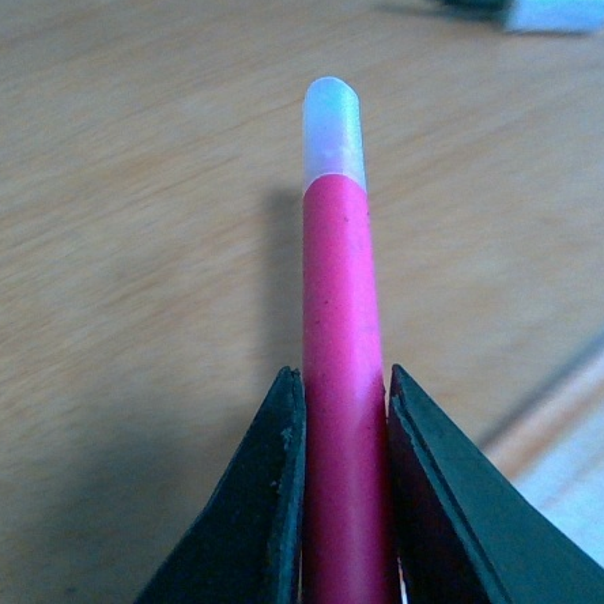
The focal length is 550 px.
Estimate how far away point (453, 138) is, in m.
0.21
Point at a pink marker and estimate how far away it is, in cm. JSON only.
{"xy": [351, 563], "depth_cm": 7.6}
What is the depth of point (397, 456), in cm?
8.2
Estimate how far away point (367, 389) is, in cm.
9.3
